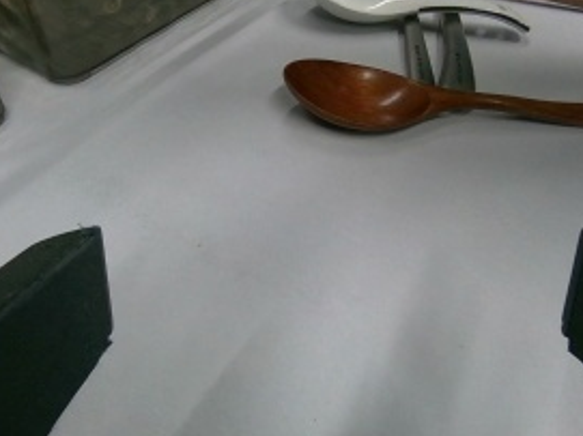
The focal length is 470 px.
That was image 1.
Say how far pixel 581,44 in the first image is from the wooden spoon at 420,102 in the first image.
14.7 centimeters
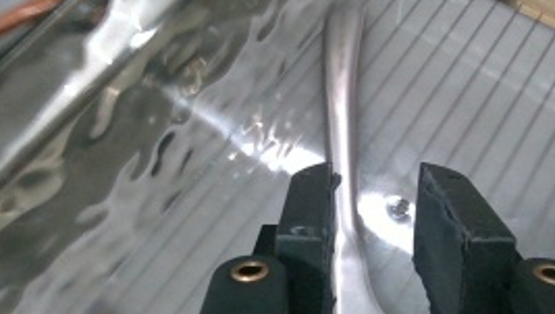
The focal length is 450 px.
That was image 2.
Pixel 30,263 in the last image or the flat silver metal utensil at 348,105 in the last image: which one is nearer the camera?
Pixel 30,263 in the last image
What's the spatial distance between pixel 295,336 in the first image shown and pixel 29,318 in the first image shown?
8.5 centimeters
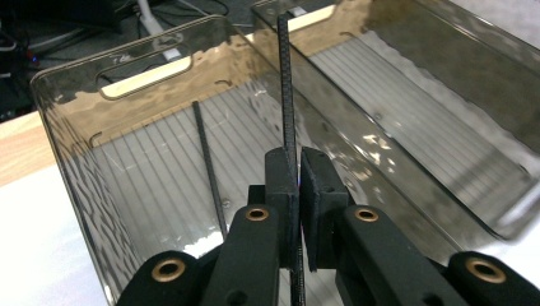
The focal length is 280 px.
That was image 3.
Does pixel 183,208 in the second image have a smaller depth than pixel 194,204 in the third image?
Yes
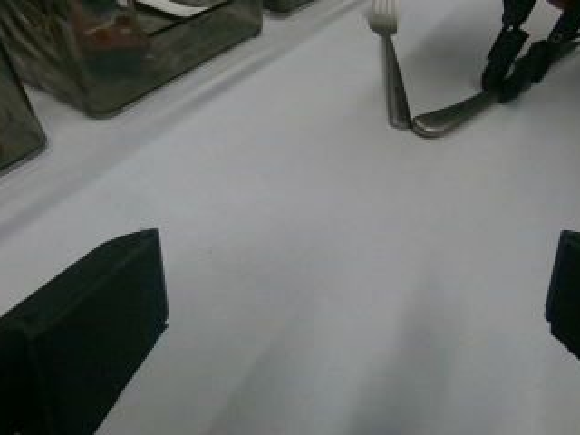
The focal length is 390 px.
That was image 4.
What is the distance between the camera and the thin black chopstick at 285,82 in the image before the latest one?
13.7 centimeters
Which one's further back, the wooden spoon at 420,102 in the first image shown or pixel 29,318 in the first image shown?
The wooden spoon at 420,102 in the first image shown
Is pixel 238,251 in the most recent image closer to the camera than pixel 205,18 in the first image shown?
Yes
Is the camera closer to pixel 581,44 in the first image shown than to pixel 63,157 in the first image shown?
No
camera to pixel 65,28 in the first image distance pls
18.9 centimeters
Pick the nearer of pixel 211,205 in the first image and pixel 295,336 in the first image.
Pixel 295,336 in the first image
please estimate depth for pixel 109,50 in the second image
14.7 centimeters
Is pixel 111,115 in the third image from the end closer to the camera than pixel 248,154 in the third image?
Yes
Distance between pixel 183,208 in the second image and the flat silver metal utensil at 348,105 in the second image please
7.7 centimeters
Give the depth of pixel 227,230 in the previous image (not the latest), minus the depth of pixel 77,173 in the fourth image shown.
3.1 centimeters
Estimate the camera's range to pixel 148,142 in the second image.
15.0 centimeters
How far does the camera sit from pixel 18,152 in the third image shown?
23.6 centimeters
